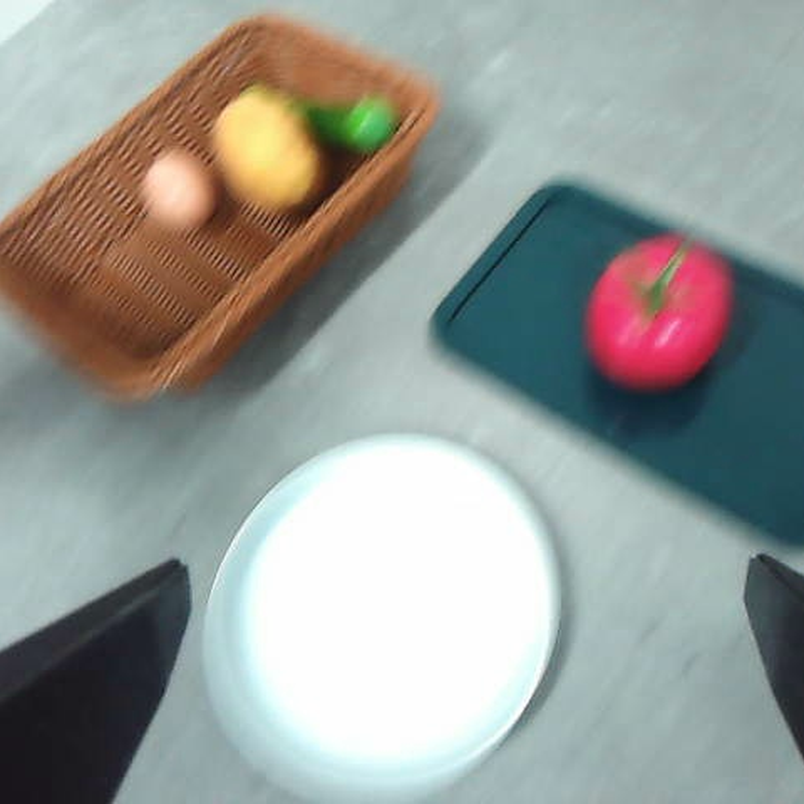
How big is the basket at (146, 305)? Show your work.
Physical size ≈ 27.8 cm
Edges: (54, 349), (359, 52)
Apparent size = √((359 - 54)² + (349 - 52)²) = 426 px
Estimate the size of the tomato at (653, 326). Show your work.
Physical size ≈ 8.7 cm
Edges: (633, 387), (683, 239)
Apparent size = √((683 - 633)² + (387 - 239)²) = 156 px
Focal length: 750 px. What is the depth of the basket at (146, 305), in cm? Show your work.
Depth = focal length · physical size / apparent size = 750 · 27.8 / 426 = 48.9 cm
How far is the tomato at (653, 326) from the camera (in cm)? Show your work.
Depth = focal length · physical size / apparent size = 750 · 8.7 / 156 = 41.8 cm
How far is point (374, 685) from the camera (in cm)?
39.7
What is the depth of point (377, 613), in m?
0.414
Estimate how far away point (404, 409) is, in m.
0.472
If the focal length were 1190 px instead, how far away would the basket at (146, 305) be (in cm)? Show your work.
Depth = focal length · physical size / apparent size = 1190 · 27.8 / 426 = 77.7 cm
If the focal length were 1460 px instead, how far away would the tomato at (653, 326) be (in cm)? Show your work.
Depth = focal length · physical size / apparent size = 1460 · 8.7 / 156 = 81.4 cm
